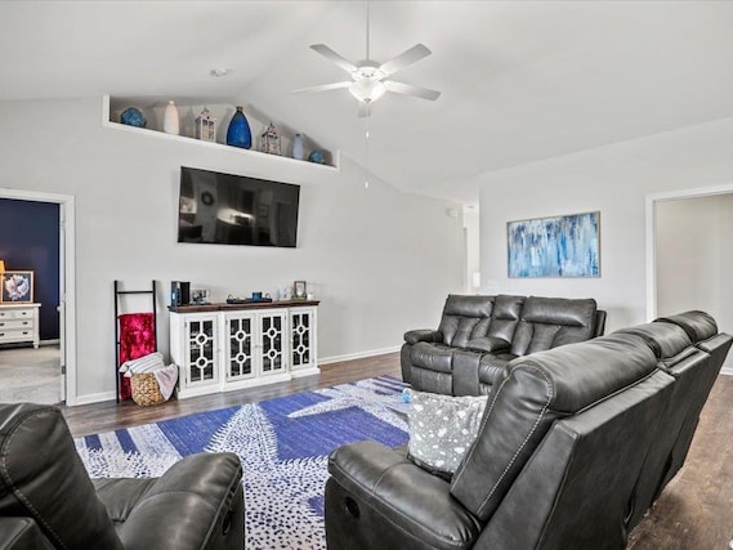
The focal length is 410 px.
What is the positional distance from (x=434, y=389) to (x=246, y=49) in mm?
3618

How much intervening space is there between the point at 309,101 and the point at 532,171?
9.39 feet

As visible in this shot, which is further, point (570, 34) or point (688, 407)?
point (570, 34)

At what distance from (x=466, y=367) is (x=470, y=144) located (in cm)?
272

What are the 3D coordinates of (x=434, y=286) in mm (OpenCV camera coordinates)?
(1190, 202, 7178)

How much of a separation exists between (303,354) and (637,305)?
3739 millimetres

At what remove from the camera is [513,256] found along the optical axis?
5.32 m

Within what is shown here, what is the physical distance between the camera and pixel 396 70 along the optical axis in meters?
2.69

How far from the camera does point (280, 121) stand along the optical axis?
5405 millimetres

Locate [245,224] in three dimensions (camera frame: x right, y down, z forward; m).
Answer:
(-1.45, -0.60, 4.90)

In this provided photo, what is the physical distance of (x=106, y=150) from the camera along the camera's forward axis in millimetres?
4026

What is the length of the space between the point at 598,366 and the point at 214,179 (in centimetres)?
442

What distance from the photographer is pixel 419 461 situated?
1394 millimetres

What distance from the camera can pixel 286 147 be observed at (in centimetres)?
559

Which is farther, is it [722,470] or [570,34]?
[570,34]

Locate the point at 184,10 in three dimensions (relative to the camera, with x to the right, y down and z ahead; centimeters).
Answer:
(-126, -183, 283)

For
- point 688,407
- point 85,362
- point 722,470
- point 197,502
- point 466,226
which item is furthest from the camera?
point 466,226

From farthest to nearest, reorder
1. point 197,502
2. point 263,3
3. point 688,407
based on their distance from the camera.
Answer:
point 263,3
point 688,407
point 197,502

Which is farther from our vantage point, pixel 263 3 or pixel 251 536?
pixel 263 3

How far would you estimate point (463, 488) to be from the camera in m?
1.12

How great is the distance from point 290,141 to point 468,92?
257cm

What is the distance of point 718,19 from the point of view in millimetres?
2773

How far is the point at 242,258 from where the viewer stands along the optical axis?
16.4ft
